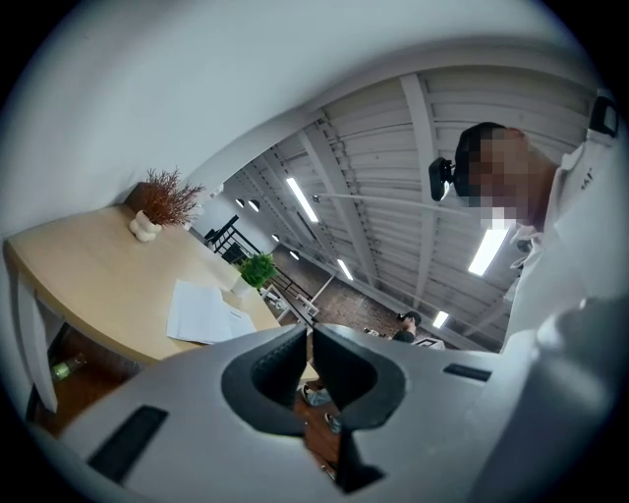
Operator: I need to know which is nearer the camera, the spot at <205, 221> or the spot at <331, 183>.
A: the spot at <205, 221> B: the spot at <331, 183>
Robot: B
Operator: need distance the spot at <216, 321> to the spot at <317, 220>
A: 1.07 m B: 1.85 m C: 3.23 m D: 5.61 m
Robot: C
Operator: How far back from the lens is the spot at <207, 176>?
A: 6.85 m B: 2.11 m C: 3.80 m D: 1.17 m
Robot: D
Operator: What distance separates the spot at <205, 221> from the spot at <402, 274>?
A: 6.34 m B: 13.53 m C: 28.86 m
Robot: A
